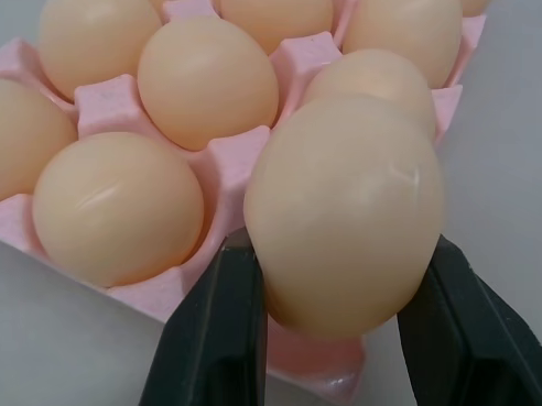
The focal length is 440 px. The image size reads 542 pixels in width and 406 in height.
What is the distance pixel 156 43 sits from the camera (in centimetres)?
11.3

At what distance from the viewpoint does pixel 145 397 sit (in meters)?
0.063

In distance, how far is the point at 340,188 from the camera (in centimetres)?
7.0

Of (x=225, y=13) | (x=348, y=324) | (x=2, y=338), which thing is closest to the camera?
(x=348, y=324)

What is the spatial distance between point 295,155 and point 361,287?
26 mm

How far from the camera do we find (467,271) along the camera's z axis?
73 mm

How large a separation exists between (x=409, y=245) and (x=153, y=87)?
77 mm

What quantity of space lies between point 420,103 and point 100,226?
0.257 ft

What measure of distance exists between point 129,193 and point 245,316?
1.56 inches

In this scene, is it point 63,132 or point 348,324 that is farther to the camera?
point 63,132

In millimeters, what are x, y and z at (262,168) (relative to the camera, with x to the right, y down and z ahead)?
(-2, -7, 88)

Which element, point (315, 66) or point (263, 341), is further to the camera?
point (315, 66)

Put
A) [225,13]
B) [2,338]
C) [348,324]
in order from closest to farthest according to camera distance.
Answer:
[348,324]
[2,338]
[225,13]

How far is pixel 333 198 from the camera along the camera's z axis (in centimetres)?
7.0

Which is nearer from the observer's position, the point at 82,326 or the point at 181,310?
the point at 181,310

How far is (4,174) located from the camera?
106 mm

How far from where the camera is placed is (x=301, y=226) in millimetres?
73

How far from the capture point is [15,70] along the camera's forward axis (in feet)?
0.430

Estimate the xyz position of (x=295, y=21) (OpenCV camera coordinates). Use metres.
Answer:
(0.008, -0.056, 0.135)

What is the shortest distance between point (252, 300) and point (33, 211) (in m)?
0.058

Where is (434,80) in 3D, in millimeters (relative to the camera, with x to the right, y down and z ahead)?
(50, -37, 132)

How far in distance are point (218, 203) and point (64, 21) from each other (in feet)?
0.222

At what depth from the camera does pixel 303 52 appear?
13.1 cm
